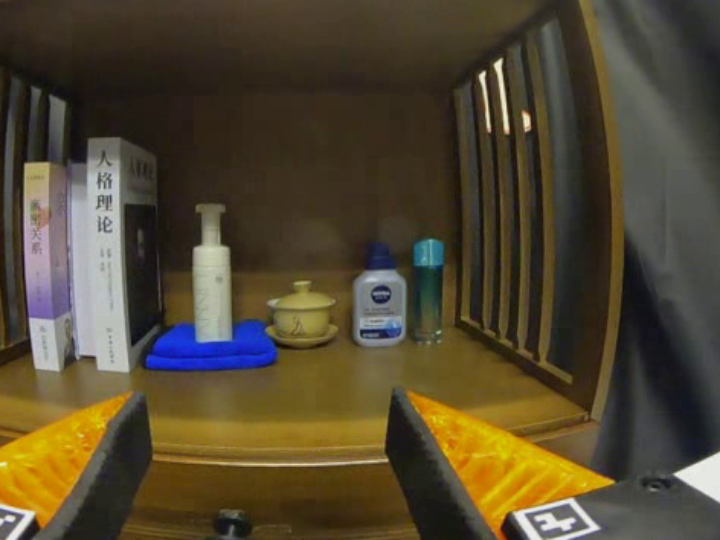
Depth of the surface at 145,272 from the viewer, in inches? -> Somewhere near 21.0 inches.
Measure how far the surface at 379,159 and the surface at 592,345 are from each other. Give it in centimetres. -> It comes to 42.9 centimetres.
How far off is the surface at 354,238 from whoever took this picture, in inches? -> Maybe 26.1 inches.
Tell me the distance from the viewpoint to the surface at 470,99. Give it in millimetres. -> The surface at 470,99 sits about 620 millimetres away.
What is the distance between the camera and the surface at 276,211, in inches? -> Looks like 25.5 inches.
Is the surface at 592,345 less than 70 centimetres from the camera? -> Yes
